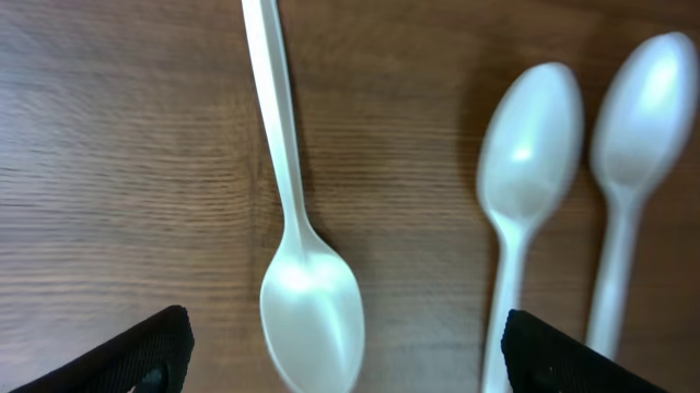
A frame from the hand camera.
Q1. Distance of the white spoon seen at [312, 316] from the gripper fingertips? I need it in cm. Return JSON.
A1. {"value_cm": 3.9}

